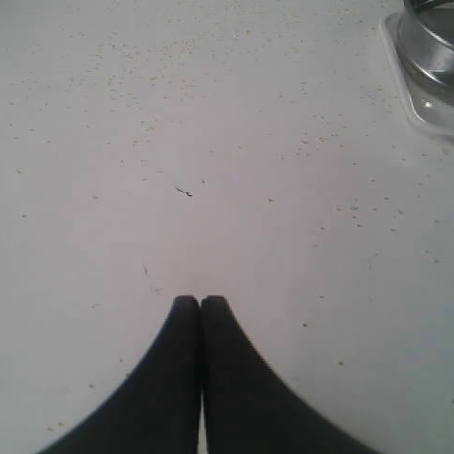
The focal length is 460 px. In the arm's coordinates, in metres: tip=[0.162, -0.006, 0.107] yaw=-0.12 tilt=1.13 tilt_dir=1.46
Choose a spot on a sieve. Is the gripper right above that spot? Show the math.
Sieve: pixel (448, 48)
Spot straight below the gripper: below the image
Gap right in the image ≈ 0.180 m
Gap up in the image ≈ 0.255 m
Image right, in the arm's axes = (cos(yaw), sin(yaw)) = (cos(-0.12), sin(-0.12)) = (0.993, -0.120)
Image up, in the arm's axes = (-sin(yaw), cos(yaw)) = (0.120, 0.993)
Move = gap right * image right + gap up * image up = 0.180 * (0.993, -0.120) + 0.255 * (0.120, 0.993) = (0.209, 0.232) m
New position = tip + move = (0.162, -0.006) + (0.209, 0.232) = (0.371, 0.226) m
Distance to move = sqrt(0.209^2 + 0.232^2) = 0.312 m
Lined up (within 0.02 m)? 0.312 >= 0.02, so no
